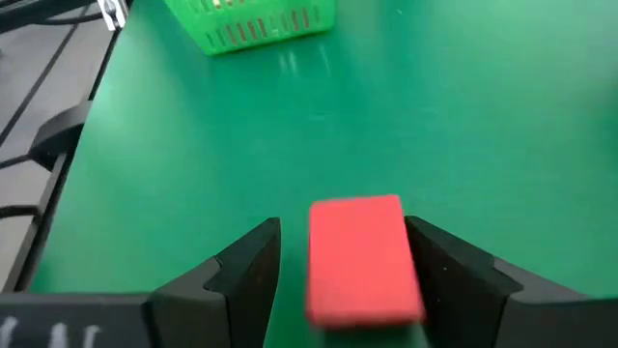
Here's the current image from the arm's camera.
- Is the breadth of the loose red block @ (362, 260) smaller than 0.015 m? Return a boolean.
- False
- So how far away from us is the loose red block @ (362, 260) in this picture?
- 0.087 m
